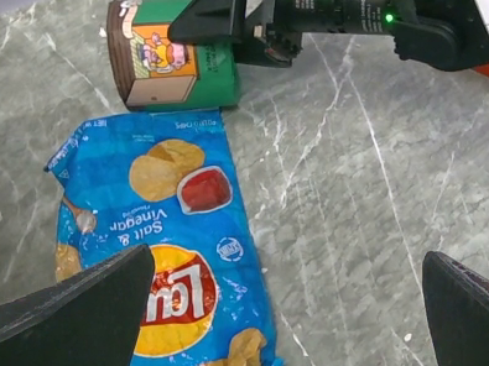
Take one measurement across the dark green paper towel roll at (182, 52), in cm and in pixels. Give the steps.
True size ~ 11.0 cm
Opposite edges: (109, 55), (230, 51)
Apparent size = sqrt((230 - 109)**2 + (55 - 51)**2) = 121 px
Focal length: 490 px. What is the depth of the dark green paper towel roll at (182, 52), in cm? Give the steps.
Distance = focal length * true size / apparent size = 490 * 11.0 / 121 = 44.5 cm
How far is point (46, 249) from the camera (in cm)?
44.3
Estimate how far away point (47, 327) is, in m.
0.090
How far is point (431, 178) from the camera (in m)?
0.512
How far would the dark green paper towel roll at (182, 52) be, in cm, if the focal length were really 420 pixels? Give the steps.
Distance = focal length * true size / apparent size = 420 * 11.0 / 121 = 38.2 cm
